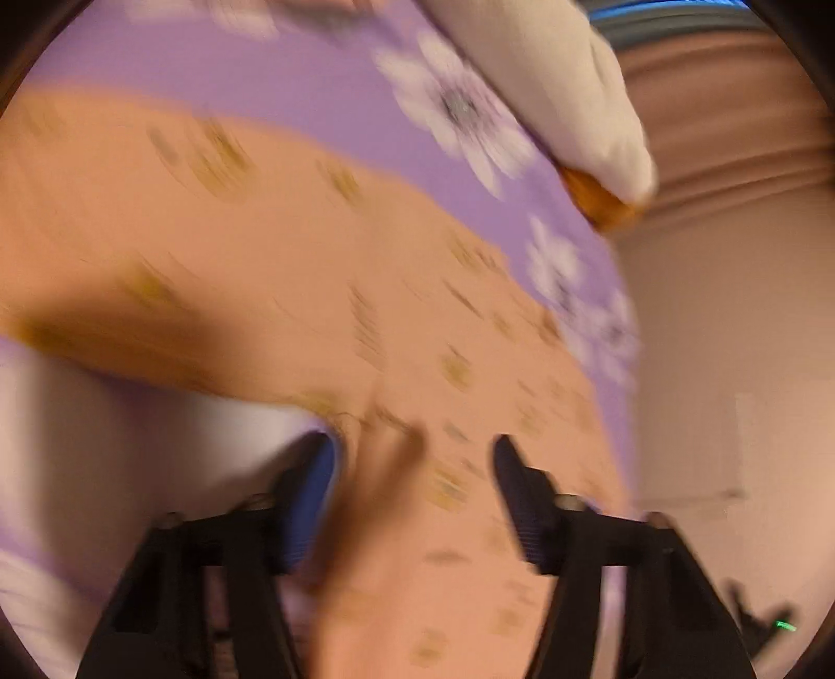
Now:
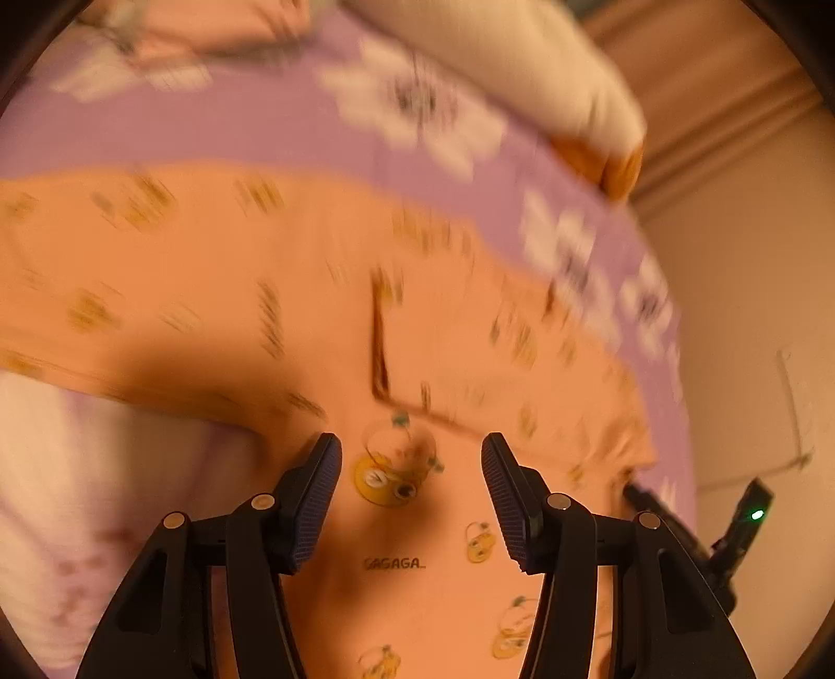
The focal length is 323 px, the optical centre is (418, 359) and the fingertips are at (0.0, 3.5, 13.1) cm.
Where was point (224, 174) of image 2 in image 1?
[306, 151]
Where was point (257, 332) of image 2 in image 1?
[351, 338]
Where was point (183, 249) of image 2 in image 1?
[266, 225]
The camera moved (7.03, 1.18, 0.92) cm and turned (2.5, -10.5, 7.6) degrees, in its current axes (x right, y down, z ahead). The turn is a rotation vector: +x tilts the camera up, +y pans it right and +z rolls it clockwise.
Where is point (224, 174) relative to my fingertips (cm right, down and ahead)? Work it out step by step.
In image 1: (306, 151)
Lens distortion: too large to triangulate
Depth ≈ 15.2 cm
Right of the camera ≈ -12.3 cm
Down from the camera ≈ -11.7 cm
Offset = (right, down, depth) − fingertips = (-12.3, -11.7, 15.2) − (0.0, 3.5, 13.1) = (-12.3, -15.2, 2.1) cm
Between the fingers? no
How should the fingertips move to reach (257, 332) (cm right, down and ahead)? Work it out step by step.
In image 1: (351, 338)
Lens distortion: too large to triangulate
Depth ≈ 13.7 cm
Right of the camera ≈ -7.6 cm
Down from the camera ≈ -1.3 cm
Offset = (right, down, depth) − fingertips = (-7.6, -1.3, 13.7) − (0.0, 3.5, 13.1) = (-7.6, -4.8, 0.6) cm
Between the fingers? no
